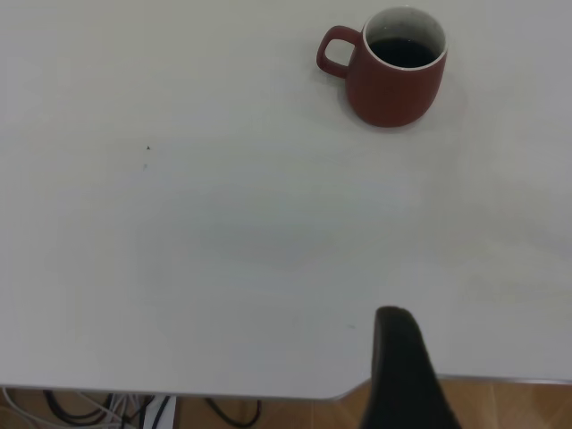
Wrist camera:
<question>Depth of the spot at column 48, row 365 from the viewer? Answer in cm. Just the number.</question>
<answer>45.7</answer>
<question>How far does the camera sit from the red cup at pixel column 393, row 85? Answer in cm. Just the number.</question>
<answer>49.7</answer>
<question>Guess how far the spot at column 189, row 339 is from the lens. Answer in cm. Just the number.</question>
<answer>46.9</answer>
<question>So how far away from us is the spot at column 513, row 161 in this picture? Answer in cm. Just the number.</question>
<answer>55.8</answer>
